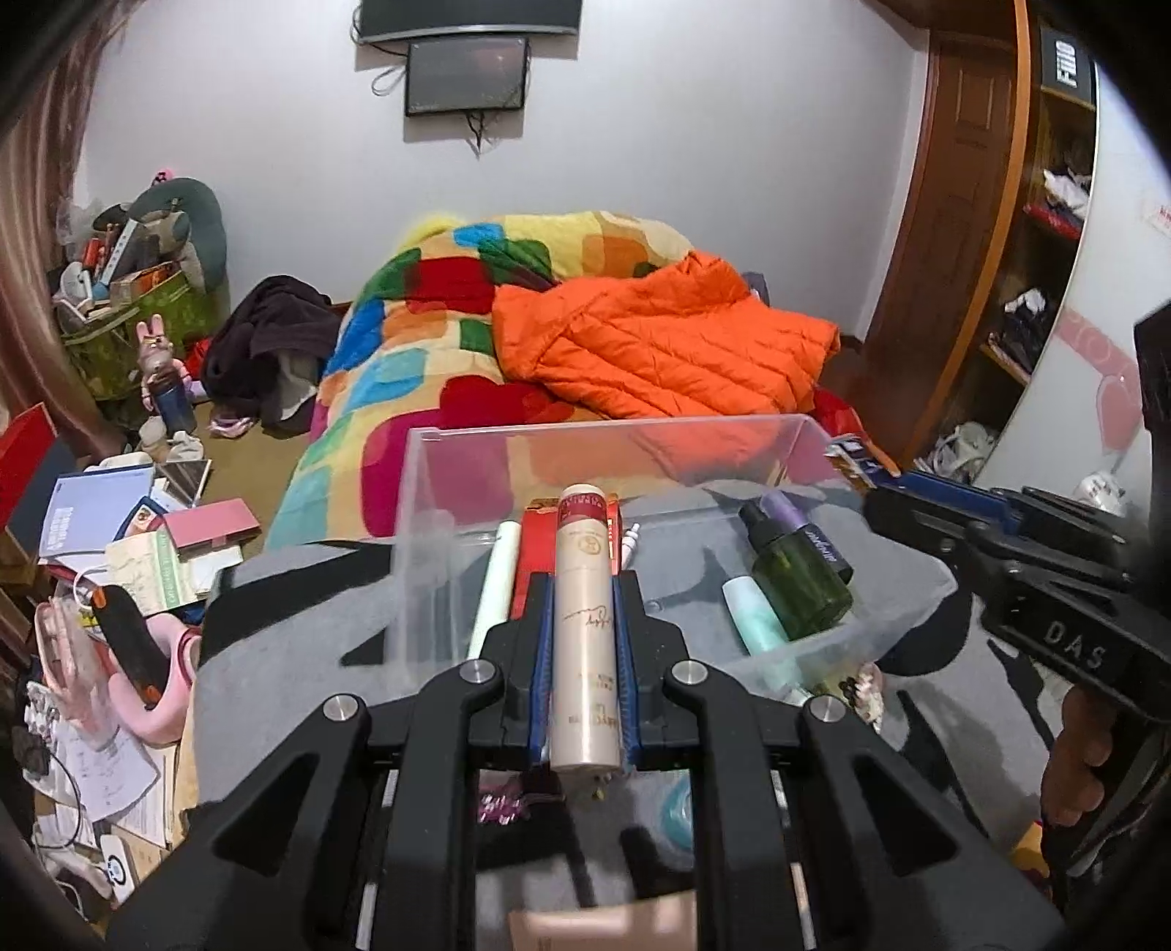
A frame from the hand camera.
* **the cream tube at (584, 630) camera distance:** 9.7 cm
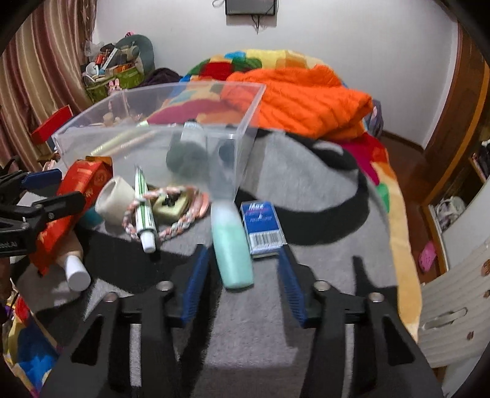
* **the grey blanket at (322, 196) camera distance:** 17.9 cm
